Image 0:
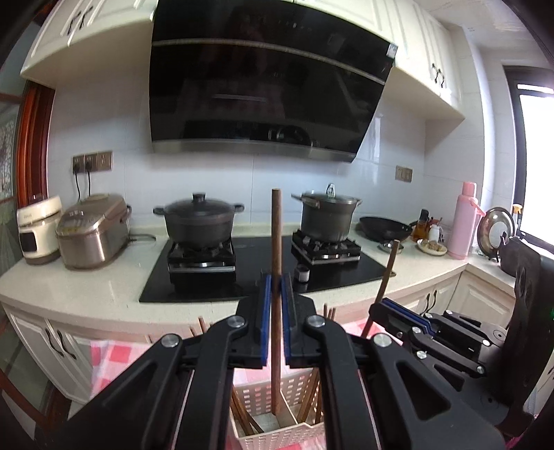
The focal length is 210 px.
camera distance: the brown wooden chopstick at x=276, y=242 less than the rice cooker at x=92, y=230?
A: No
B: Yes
B
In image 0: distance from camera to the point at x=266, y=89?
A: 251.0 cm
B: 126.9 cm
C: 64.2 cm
C
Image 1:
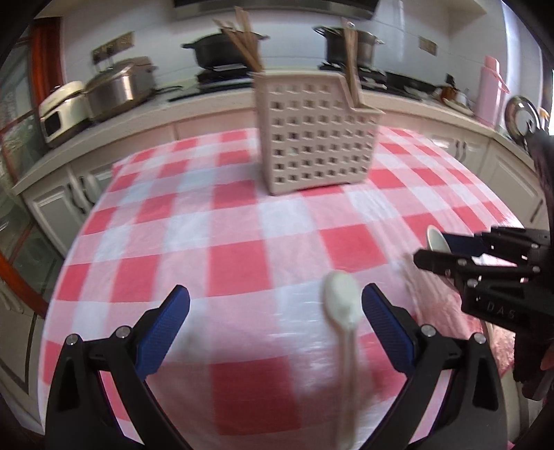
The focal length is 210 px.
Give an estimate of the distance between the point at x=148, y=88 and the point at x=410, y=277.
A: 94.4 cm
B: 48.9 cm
A
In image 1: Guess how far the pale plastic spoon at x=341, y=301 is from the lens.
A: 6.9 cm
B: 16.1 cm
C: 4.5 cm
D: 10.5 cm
B
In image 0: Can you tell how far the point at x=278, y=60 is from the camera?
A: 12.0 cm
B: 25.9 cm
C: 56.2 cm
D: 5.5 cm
C
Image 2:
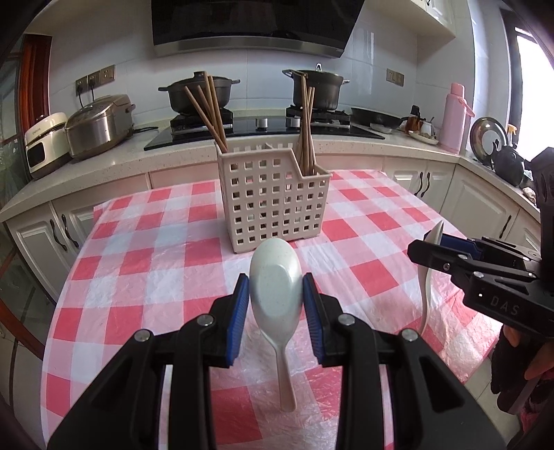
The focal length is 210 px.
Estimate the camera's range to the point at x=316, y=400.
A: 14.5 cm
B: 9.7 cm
A
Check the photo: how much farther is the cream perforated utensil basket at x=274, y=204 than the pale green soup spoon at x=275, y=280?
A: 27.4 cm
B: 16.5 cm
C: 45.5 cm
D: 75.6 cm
B
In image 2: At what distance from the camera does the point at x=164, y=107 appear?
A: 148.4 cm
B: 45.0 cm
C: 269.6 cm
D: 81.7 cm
D
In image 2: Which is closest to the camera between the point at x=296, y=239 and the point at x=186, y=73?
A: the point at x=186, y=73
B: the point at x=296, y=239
B
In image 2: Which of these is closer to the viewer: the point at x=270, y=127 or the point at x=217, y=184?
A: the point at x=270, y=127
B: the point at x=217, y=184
B
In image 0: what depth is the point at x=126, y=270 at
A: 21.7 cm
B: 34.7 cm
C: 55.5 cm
C
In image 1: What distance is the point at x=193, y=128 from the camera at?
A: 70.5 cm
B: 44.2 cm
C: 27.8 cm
B
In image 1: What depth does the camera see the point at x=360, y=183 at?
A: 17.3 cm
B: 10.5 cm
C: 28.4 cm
C
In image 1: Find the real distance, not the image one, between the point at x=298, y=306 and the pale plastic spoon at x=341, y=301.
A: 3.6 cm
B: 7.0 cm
A
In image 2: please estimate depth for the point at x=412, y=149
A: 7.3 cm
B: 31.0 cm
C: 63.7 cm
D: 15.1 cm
C
